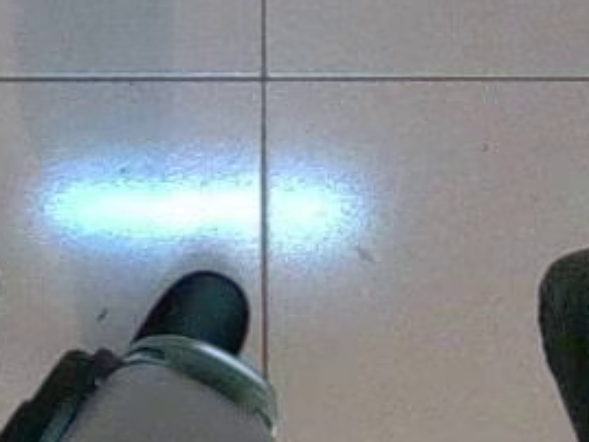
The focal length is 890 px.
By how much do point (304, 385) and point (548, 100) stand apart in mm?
273

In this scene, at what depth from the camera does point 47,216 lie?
0.63m

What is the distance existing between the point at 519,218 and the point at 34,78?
0.36m

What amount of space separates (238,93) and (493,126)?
0.611 feet

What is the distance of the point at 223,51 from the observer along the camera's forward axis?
0.63 m

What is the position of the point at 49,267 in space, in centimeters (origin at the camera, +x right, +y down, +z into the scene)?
(-17.7, 3.3, 62.6)

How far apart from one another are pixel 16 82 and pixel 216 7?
15.3 cm

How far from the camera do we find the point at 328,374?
64.4 centimetres

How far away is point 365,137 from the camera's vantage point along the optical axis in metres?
0.65

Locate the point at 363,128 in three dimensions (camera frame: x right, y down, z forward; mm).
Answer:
(49, -66, 645)

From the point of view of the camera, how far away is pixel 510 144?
0.66 meters

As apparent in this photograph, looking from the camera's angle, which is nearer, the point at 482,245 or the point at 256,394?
the point at 256,394

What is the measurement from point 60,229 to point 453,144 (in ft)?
0.96

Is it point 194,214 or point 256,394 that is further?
point 194,214

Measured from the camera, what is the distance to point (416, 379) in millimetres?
649

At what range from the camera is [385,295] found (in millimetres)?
648

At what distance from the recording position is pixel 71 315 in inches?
24.63

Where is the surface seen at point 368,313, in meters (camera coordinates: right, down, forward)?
(0.052, 0.067, 0.646)

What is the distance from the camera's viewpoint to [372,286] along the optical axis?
0.65 m

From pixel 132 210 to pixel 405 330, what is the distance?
0.22 metres

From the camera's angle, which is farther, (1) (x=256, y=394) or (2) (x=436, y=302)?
(2) (x=436, y=302)
